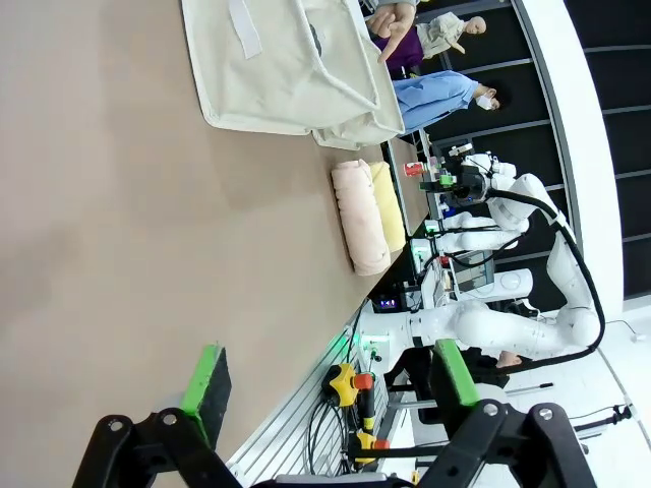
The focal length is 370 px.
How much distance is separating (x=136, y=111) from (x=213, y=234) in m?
0.140

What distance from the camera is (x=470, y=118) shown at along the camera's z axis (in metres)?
3.891

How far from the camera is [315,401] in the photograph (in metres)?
0.773

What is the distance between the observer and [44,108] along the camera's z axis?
19.0 cm

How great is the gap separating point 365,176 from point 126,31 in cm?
48.5

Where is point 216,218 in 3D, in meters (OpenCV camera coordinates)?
(-0.110, -0.032, 0.360)

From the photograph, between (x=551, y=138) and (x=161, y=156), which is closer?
(x=161, y=156)

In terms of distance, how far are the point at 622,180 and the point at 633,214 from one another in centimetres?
40.0

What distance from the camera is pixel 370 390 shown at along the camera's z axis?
956 mm

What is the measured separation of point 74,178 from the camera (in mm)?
214

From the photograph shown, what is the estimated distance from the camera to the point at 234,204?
392 mm

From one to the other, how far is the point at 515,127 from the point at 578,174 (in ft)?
2.953

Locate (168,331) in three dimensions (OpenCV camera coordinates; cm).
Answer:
(-12.7, 6.7, 27.7)

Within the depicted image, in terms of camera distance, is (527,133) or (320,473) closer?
(320,473)

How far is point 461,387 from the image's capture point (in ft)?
0.358

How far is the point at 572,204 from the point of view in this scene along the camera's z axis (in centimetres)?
344.4

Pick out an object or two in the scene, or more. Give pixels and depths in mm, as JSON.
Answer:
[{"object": "pink towel", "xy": [356, 218], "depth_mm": 664}]

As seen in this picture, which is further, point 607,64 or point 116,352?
point 607,64
